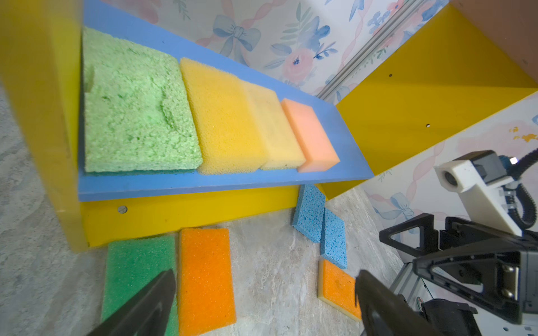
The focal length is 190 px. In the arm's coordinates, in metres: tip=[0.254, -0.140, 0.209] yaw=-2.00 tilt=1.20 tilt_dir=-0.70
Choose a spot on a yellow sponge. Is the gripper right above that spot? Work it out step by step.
Yellow sponge: pixel (234, 152)
Where the gripper would land: (169, 309)
Offset right in the picture ≈ -0.010 m, after correcting for the viewing angle (in raw pixels, the point is right of the landing spot)
Offset up in the picture ≈ 0.101 m
Picture right, in the arm's axes = (cos(yaw), sin(yaw)) = (cos(-2.00), sin(-2.00)) = (-0.416, -0.909)
Picture up, in the arm's axes = (-sin(yaw), cos(yaw)) = (0.909, -0.416)
Move = offset right · picture right + offset up · picture up = -0.010 · (-0.416, -0.909) + 0.101 · (0.909, -0.416) = (0.096, -0.033) m
Goal = tip + move = (0.254, -0.140) + (0.096, -0.033) = (0.350, -0.173) m
Distance to move = √(0.096² + (-0.033)²) = 0.102 m
Lined up (within 0.02 m)? 0.102 ≥ 0.02, so no
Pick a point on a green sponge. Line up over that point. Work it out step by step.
Green sponge: pixel (139, 124)
Where the gripper would land: (169, 309)
Offset right in the picture ≈ -0.083 m
Offset up in the picture ≈ 0.093 m
Picture right, in the arm's axes = (cos(yaw), sin(yaw)) = (cos(-2.00), sin(-2.00)) = (-0.416, -0.909)
Picture up, in the arm's axes = (-sin(yaw), cos(yaw)) = (0.909, -0.416)
Move = offset right · picture right + offset up · picture up = -0.083 · (-0.416, -0.909) + 0.093 · (0.909, -0.416) = (0.119, 0.037) m
Goal = tip + move = (0.254, -0.140) + (0.119, 0.037) = (0.373, -0.103) m
Distance to move = √(0.119² + 0.037²) = 0.125 m
Lined up before moving (within 0.02 m)? 0.125 ≥ 0.02, so no
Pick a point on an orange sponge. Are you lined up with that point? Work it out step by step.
Orange sponge: pixel (335, 281)
Where the gripper would land: (169, 309)
Offset right in the picture ≈ 0.301 m
Offset up in the picture ≈ 0.049 m
Picture right, in the arm's axes = (cos(yaw), sin(yaw)) = (cos(-2.00), sin(-2.00)) = (-0.416, -0.909)
Picture up, in the arm's axes = (-sin(yaw), cos(yaw)) = (0.909, -0.416)
Move = offset right · picture right + offset up · picture up = 0.301 · (-0.416, -0.909) + 0.049 · (0.909, -0.416) = (-0.081, -0.294) m
Goal = tip + move = (0.254, -0.140) + (-0.081, -0.294) = (0.173, -0.434) m
Distance to move = √((-0.081)² + (-0.294)²) = 0.305 m
Lined up (within 0.02 m)? 0.305 ≥ 0.02, so no
